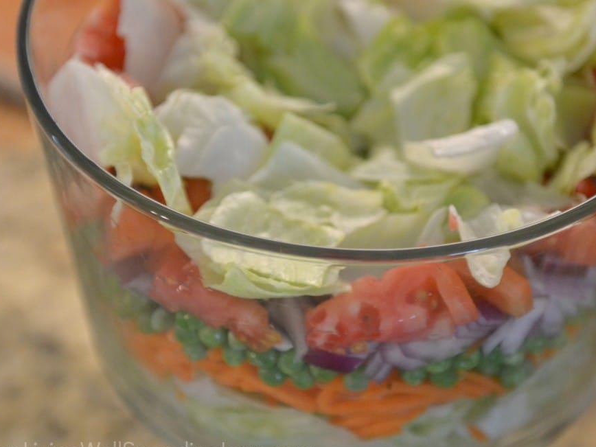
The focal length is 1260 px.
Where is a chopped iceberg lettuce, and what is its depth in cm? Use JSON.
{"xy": [259, 264], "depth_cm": 34.0}
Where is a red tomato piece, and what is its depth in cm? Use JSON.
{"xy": [393, 309], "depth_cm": 34.5}
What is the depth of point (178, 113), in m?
0.42
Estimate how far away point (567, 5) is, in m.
0.48
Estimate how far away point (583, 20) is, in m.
0.46
